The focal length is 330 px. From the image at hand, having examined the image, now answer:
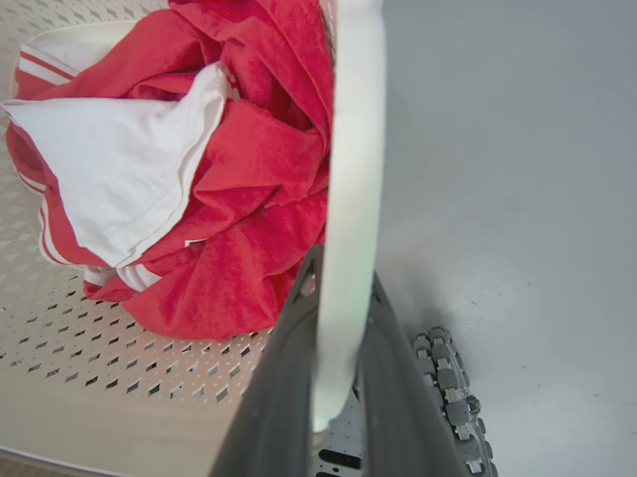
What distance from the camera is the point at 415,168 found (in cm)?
41.3

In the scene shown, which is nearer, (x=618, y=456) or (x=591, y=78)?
(x=591, y=78)

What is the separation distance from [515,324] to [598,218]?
17.0cm

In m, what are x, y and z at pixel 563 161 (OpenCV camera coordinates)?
(0.292, -0.093, 0.371)

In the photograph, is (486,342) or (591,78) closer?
(591,78)

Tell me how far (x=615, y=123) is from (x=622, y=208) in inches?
3.99

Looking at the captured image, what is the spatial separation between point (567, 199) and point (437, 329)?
0.238 m

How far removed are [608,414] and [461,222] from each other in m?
0.353

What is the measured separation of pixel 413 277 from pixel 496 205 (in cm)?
14.4

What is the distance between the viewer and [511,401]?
0.466 m

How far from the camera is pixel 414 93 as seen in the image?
1.209ft

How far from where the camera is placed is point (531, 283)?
415mm

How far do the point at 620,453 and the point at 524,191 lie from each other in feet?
1.405

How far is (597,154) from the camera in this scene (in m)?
0.360

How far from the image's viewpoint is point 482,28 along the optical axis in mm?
313

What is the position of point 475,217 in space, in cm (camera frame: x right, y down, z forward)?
(20.3, -2.7, 41.4)

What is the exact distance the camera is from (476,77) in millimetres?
345

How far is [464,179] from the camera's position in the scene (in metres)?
0.404

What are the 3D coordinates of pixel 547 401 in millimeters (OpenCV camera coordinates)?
(330, 237, 451)

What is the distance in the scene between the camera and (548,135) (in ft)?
1.202
